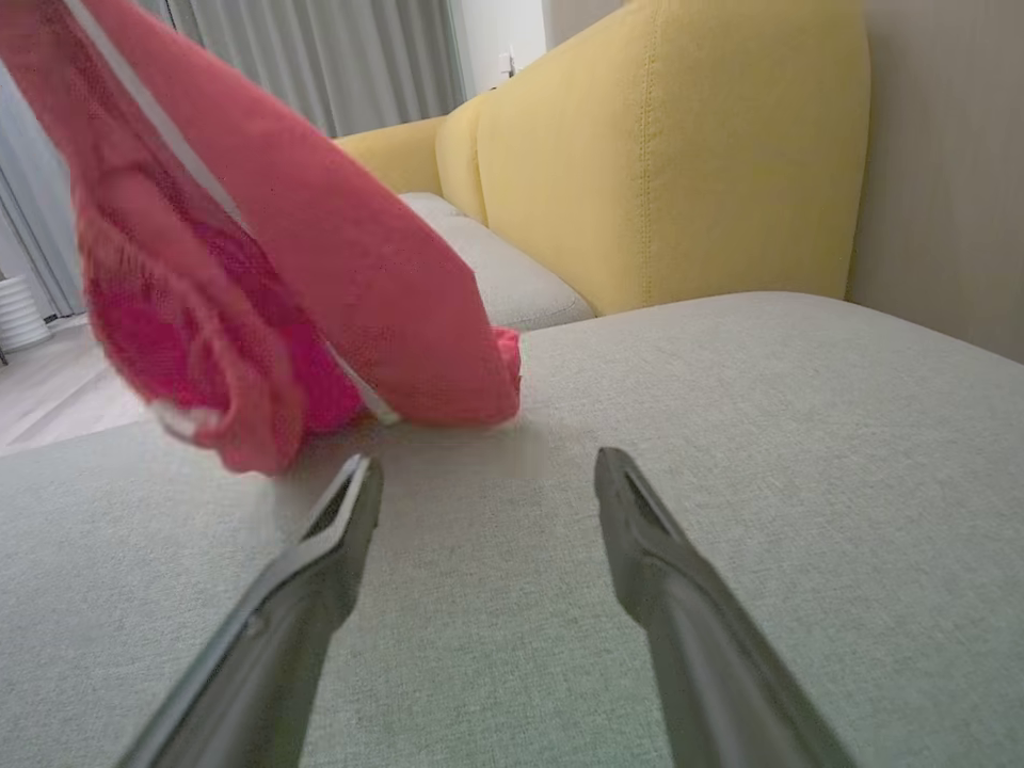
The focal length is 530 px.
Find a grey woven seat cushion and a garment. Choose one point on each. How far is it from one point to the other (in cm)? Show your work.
Grey woven seat cushion: pixel (913, 492), depth ≈ 24.4 cm
Garment: pixel (288, 310), depth ≈ 26.2 cm
Difference across the image ≈ 31.3 cm
Depth difference = 26.2 - 24.4 = 1.8 cm
Straight-line distance = √(difference across the image² + depth difference²) = √(31.3² + 1.8²) = 31.4 cm
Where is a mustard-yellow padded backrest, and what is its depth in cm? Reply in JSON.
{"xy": [672, 140], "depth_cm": 57.6}
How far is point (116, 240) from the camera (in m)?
0.207
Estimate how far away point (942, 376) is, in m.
0.328
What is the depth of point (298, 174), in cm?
21.7
